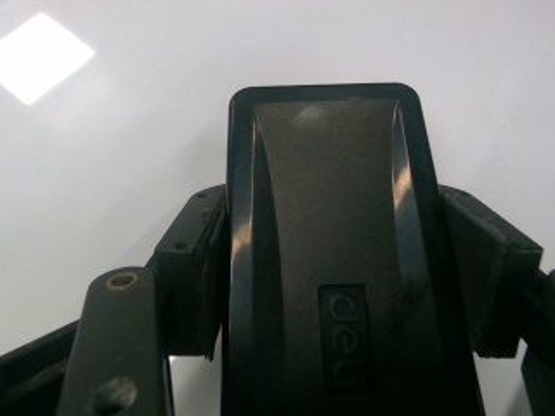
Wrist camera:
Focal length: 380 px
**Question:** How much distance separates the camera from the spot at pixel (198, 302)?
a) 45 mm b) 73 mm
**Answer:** b

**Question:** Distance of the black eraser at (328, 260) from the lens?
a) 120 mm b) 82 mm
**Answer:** b

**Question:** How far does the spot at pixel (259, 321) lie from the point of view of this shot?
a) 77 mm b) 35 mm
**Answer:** a

